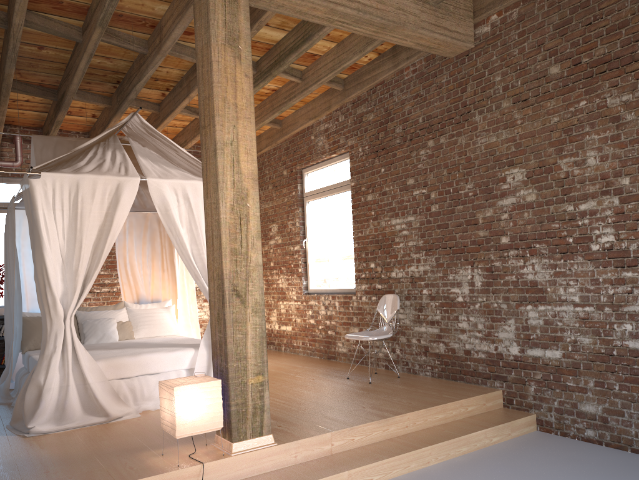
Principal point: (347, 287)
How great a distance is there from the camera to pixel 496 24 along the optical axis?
16.1 ft

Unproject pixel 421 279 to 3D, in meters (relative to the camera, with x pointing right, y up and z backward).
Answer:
(0.80, 0.09, -5.88)

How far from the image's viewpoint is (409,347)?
20.0ft

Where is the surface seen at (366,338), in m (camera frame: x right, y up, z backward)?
(0.21, -0.52, -5.68)

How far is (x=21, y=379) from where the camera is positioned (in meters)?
5.60

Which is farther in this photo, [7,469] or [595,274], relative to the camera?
[595,274]

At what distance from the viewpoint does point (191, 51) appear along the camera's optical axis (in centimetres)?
561

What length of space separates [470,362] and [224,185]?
119 inches

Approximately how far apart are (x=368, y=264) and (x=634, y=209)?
322 cm

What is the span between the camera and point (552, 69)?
448 cm

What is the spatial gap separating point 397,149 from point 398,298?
5.41ft

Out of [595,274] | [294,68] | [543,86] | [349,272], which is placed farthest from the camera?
[349,272]

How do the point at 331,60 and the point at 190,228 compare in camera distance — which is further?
the point at 331,60

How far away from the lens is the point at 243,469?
358cm

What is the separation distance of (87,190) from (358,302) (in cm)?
335

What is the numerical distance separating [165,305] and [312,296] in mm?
1962

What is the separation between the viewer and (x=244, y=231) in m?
3.66

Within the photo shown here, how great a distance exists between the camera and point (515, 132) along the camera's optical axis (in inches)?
189

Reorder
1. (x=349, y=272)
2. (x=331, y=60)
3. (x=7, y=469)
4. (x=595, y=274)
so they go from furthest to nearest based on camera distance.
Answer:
1. (x=349, y=272)
2. (x=331, y=60)
3. (x=595, y=274)
4. (x=7, y=469)

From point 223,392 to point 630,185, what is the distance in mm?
3242

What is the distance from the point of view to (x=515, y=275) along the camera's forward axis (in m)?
4.88

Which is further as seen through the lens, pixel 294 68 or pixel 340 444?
pixel 294 68

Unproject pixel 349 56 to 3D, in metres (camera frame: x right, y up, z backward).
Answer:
(0.02, 2.37, -5.64)
